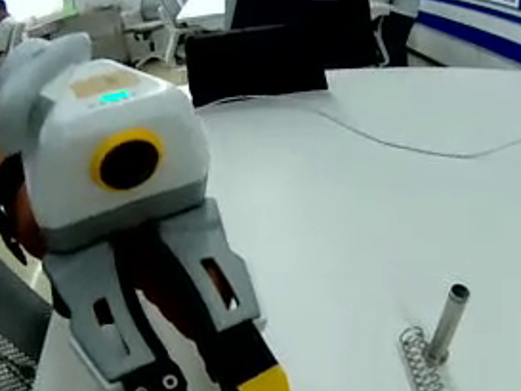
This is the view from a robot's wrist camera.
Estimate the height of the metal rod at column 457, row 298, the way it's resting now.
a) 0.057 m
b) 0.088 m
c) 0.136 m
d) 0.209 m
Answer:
a) 0.057 m
